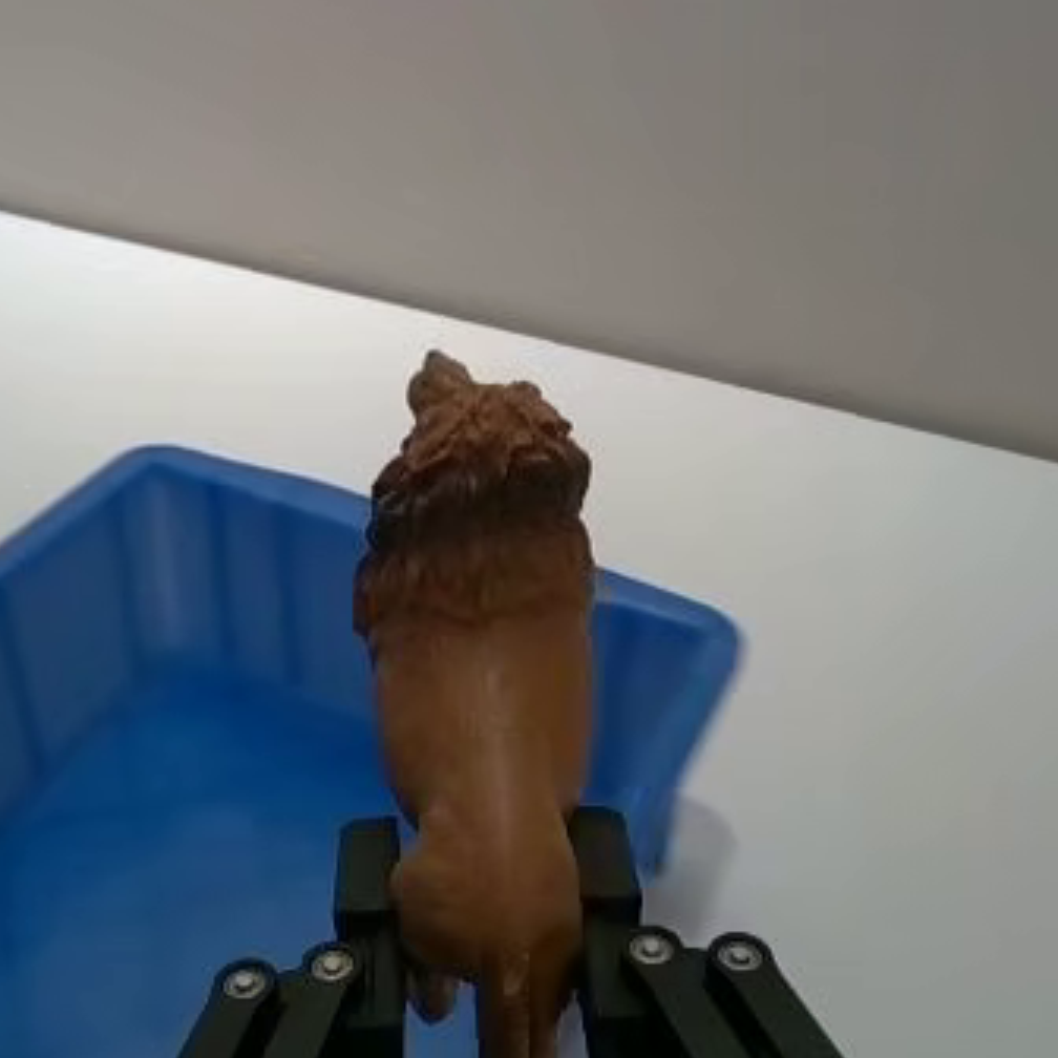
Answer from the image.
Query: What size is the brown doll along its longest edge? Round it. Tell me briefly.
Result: About 8cm.
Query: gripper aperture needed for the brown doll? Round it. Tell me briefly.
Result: Something like 3cm.
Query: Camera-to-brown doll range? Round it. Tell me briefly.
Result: Estimated at 16cm.
